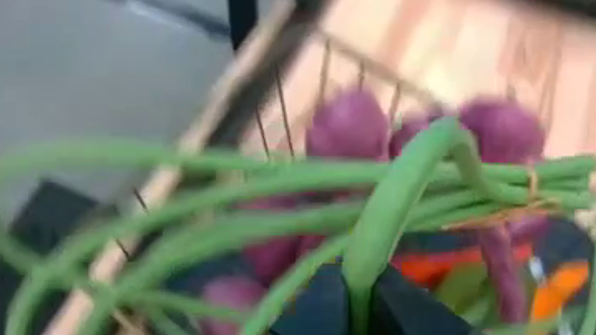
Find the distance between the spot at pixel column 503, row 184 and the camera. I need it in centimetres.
16.9 cm
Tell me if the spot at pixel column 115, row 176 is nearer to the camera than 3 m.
Yes
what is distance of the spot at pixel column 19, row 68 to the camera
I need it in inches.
62.3 in
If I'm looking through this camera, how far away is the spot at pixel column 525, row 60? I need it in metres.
0.524 m
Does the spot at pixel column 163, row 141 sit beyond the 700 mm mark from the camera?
Yes
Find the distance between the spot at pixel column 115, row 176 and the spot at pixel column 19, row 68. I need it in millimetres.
512 mm
